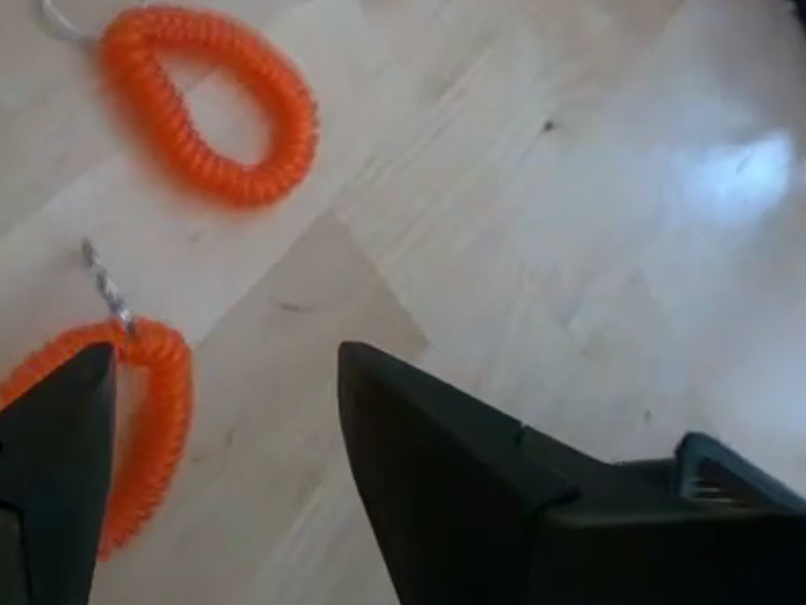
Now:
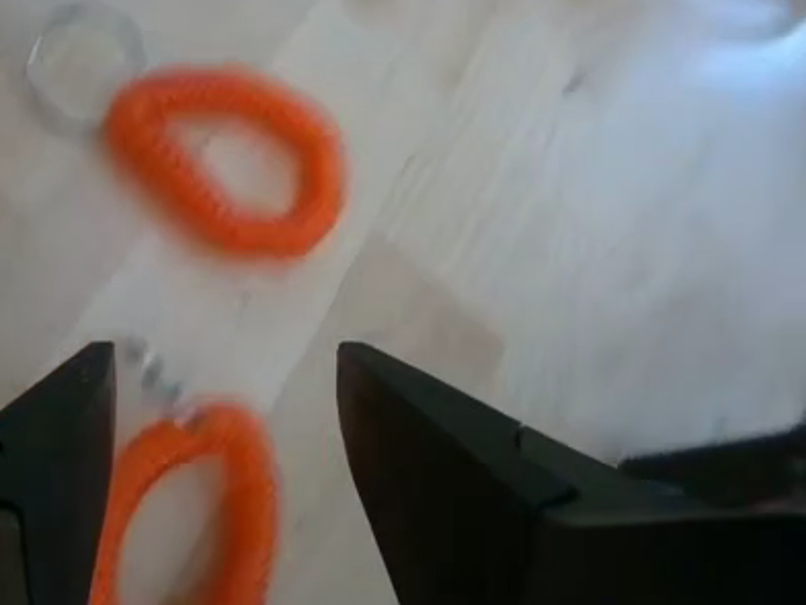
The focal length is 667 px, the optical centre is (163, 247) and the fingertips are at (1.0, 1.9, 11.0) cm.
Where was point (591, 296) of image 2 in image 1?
[519, 323]
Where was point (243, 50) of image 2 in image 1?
[245, 9]
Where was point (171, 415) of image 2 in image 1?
[112, 321]
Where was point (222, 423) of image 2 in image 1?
[155, 343]
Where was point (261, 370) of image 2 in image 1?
[200, 303]
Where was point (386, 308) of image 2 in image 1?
[327, 280]
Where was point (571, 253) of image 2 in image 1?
[507, 281]
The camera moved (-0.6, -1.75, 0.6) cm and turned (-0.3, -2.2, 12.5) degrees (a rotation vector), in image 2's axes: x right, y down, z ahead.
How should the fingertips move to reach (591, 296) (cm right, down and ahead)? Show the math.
Match in image 1: (519, 323)
Lens distortion: small
Corrected for the turn = (519, 323) rotated by (0.3, 2.2, -12.5) degrees = (560, 238)
Shift in y = 238 − 296 = -58 px
Pixels from centre = 238 − 247 = -9 px
Depth = (focal length × move down − pixels from centre × move ahead) / shift = (667 × (-1.75) − (-9) × 0.6) / (-58) = (-1167.25 − (-5.4)) / (-58) = -1161.85 / (-58) = 20.0 cm
Right of the camera ≈ 13.0 cm
Down from the camera ≈ 1.5 cm
Offset = (right, down, depth) − fingertips = (13.0, 1.5, 20.0) − (1.0, 1.9, 11.0) = (12.0, -0.4, 9.0) cm
Between the fingers? no
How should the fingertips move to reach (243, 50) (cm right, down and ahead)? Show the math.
Match in image 1: (245, 9)
Lens distortion: small
Corrected for the turn = (245, 9) rotated by (0.3, 2.2, -12.5) degrees = (217, -11)
Shift in y = -11 − 50 = -61 px
Pixels from centre = -11 − 247 = -258 px
Depth = (focal length × move down − pixels from centre × move ahead) / shift = (667 × (-1.75) − (-258) × 0.6) / (-61) = (-1167.25 − (-154.8)) / (-61) = -1012.45 / (-61) = 16.6 cm
Right of the camera = (x − centre x) × depth / focal length = (243 − 163) × 16.6 / 667 = 2.0 cm
Down from the camera = (y − centre y) × depth / focal length = (50 − 247) × 16.6 / 667 = -4.9 cm
Offset = (right, down, depth) − fingertips = (2.0, -4.9, 16.6) − (1.0, 1.9, 11.0) = (1.0, -6.8, 5.6) cm
Between the fingers? no
